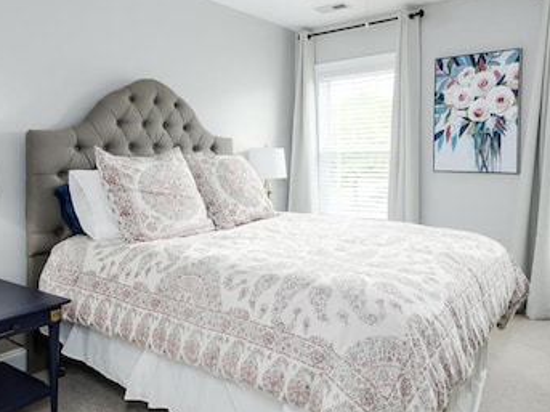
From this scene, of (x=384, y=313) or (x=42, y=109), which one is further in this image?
(x=42, y=109)

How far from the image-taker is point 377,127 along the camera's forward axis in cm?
471

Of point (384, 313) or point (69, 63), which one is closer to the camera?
point (384, 313)

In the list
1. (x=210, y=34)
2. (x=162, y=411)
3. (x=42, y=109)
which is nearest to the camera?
(x=162, y=411)

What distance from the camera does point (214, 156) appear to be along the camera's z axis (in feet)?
11.8

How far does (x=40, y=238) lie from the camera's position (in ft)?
9.77

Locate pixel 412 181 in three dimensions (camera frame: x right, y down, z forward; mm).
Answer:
(1214, -217, 4322)

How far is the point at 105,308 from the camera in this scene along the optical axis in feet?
8.24

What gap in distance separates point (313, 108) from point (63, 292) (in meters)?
3.10

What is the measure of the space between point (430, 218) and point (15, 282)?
3201mm

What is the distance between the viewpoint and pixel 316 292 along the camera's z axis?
74.2 inches

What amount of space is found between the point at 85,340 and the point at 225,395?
104 cm

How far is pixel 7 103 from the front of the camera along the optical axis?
2893 millimetres

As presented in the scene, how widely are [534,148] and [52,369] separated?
3.44 meters

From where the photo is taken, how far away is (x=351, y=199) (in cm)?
495

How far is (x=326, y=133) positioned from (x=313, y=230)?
2.20 metres

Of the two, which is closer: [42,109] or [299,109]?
[42,109]

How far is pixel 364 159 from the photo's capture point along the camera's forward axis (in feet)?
15.8

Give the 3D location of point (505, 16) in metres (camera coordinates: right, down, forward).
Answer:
(1.84, -1.50, 3.78)

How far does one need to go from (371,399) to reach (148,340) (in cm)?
109

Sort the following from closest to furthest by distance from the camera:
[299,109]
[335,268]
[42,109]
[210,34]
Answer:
[335,268], [42,109], [210,34], [299,109]

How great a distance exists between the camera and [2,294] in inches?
101

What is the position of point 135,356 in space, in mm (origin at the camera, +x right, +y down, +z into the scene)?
(-655, 706, 2464)
